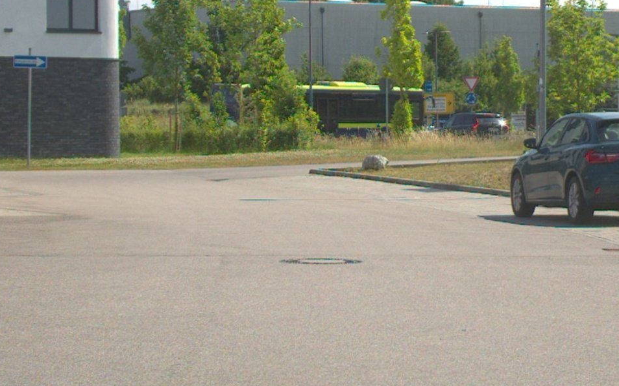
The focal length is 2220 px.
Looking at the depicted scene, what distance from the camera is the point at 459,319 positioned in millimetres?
15355

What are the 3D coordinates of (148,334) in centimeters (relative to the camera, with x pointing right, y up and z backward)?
(-103, -90, -1431)

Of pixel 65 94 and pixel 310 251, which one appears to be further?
pixel 65 94

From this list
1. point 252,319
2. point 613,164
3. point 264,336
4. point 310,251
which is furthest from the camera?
point 613,164

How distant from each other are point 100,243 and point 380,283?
201 inches

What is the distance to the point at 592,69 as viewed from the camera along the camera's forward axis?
4623 centimetres

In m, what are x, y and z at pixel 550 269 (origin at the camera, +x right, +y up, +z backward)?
(2.16, -0.68, -19.94)

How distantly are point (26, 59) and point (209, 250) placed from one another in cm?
4073

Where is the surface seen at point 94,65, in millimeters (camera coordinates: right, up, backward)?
(-6056, 3567, -62837)

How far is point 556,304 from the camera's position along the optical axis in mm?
16388

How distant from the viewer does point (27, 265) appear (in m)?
20.0

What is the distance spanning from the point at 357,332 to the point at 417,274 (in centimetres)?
493

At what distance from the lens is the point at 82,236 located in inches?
929

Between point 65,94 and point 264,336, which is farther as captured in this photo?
point 65,94

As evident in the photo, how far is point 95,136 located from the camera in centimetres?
6298

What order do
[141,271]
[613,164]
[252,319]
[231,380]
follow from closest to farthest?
1. [231,380]
2. [252,319]
3. [141,271]
4. [613,164]

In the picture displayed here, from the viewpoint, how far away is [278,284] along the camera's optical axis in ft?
60.0

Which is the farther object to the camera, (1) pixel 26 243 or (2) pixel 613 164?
(2) pixel 613 164

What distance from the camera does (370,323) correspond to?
15.0 metres

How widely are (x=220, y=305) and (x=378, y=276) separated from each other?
292 cm

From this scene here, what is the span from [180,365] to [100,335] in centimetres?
156

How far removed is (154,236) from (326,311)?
7.97 metres

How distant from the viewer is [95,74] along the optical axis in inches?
2478
